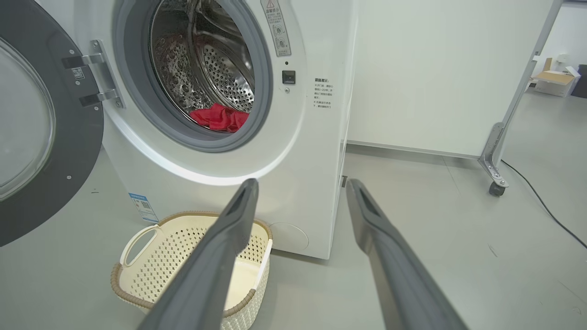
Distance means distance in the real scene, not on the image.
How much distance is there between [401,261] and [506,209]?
0.98m

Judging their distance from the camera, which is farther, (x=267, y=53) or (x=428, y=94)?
(x=428, y=94)

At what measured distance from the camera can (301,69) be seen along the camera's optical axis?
350 millimetres

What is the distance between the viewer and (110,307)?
487 millimetres

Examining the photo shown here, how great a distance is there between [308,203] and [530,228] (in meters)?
0.74

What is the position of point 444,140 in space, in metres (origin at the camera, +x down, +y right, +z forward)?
(-0.166, 0.619, 0.905)

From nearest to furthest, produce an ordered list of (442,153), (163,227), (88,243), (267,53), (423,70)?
(267,53), (163,227), (88,243), (423,70), (442,153)

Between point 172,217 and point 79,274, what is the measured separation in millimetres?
303

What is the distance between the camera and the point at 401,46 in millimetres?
771

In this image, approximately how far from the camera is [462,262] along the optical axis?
0.58 meters

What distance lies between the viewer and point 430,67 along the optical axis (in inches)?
30.67

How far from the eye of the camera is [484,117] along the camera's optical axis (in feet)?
2.69

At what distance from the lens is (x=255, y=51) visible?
0.35 meters

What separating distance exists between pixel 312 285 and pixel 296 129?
379 millimetres

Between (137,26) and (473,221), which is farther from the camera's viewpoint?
(473,221)

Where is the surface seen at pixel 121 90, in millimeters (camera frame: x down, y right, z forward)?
(-192, -363, 462)

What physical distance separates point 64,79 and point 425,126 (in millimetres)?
1075

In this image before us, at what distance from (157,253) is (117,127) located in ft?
0.99

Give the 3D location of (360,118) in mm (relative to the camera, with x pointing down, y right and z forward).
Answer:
(-270, 286, 950)

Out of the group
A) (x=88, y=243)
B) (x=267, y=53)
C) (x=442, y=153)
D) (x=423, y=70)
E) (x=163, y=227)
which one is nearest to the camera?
(x=267, y=53)

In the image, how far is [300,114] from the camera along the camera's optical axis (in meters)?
0.39

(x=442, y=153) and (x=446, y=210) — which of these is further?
(x=442, y=153)

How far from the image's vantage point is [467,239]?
0.64 meters
